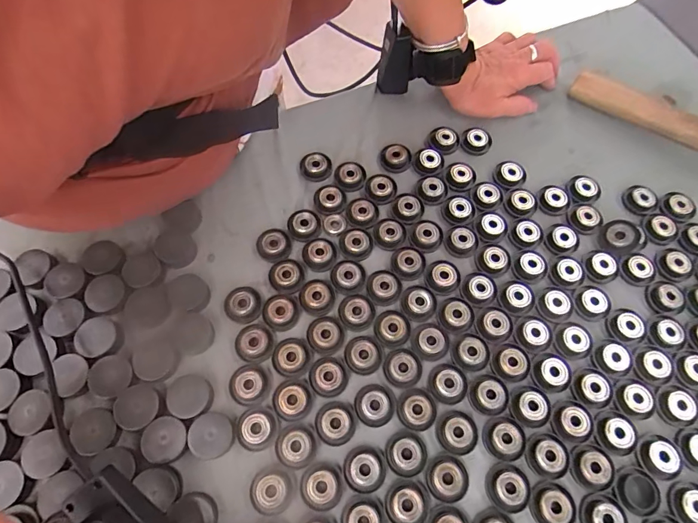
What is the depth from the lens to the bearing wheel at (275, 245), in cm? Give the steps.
Edges: (255, 245), (291, 245)
Physical size across the view ≈ 3.3 cm
Size in pixels = 291 - 255 = 36 px
Focal length ≈ 410 px
Depth = focal length · physical size / size in pixels = 410 · 3.3 / 36 = 37.6 cm
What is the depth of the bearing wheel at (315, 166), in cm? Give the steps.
Edges: (299, 166), (332, 166)
Physical size across the view ≈ 3.3 cm
Size in pixels = 332 - 299 = 33 px
Depth = focal length · physical size / size in pixels = 410 · 3.3 / 33 = 41.0 cm
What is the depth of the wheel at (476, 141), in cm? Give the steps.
Edges: (461, 141), (492, 141)
Physical size across the view ≈ 3.3 cm
Size in pixels = 492 - 461 = 31 px
Depth = focal length · physical size / size in pixels = 410 · 3.3 / 31 = 43.6 cm
